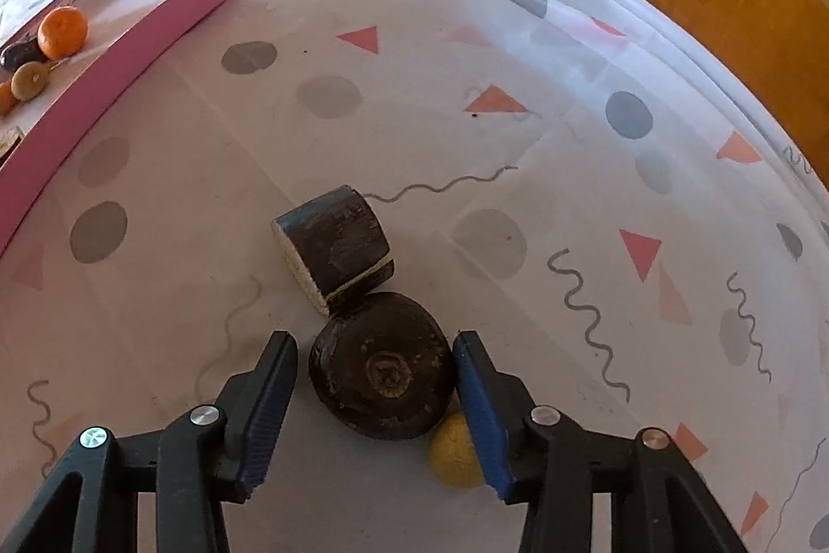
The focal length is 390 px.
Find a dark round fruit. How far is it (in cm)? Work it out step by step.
Position in the image: (380, 364)
Opposite edges: (325, 405), (444, 336)
Apparent size = sqrt((444 - 325)^2 + (405 - 336)^2) = 138 px
Actual size ≈ 4.0 cm
Depth = focal length * actual size / apparent size = 390 * 4.0 / 138 = 11.3 cm
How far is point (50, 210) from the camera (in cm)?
14.2
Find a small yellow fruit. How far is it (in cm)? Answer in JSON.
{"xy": [453, 464], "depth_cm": 9.6}
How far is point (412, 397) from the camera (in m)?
0.103
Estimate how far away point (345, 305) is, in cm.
11.5
